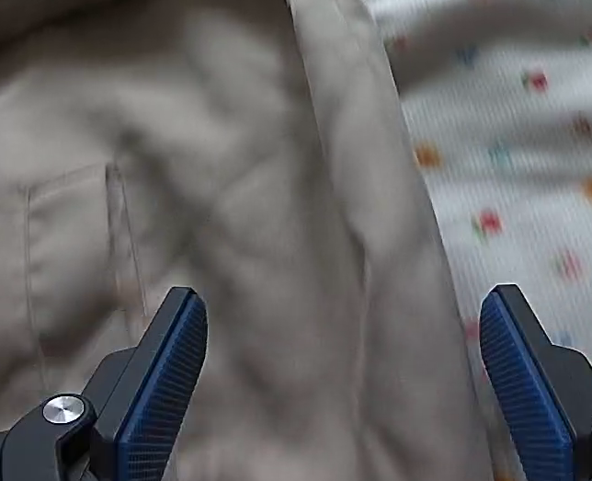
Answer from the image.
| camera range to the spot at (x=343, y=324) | 0.125 m |
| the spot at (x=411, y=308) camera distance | 0.105 m |
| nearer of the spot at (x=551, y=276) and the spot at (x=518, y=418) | The spot at (x=518, y=418) |
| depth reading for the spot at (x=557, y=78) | 0.139 m |
